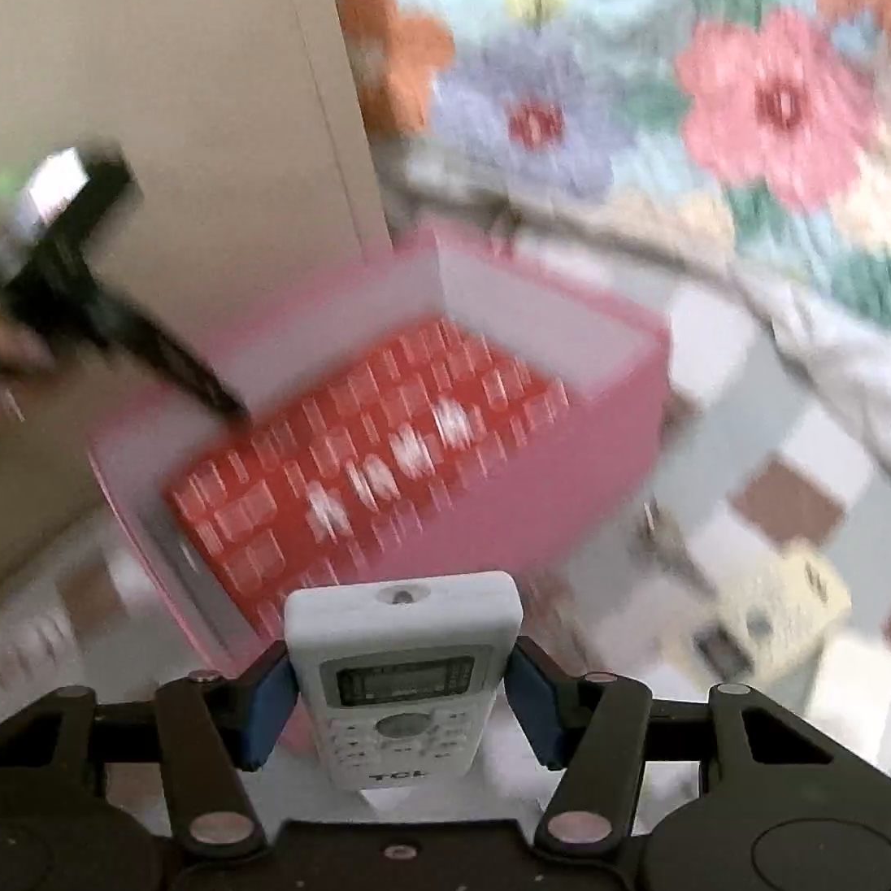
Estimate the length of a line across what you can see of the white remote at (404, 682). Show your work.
Physical size ≈ 4.4 cm
Endpoints: (301, 692), (502, 673)
Size in the image = √((502 − 301)² + (692 − 673)²) = 202 px
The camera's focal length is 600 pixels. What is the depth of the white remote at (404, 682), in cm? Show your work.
Depth = focal length × physical size / size in the image = 600 × 4.4 / 202 = 13.1 cm
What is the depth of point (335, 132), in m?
0.399
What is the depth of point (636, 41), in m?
0.306
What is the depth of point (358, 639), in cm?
11.6
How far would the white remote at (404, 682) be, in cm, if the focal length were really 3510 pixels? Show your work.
Depth = focal length × physical size / size in the image = 3510 × 4.4 / 202 = 76.5 cm
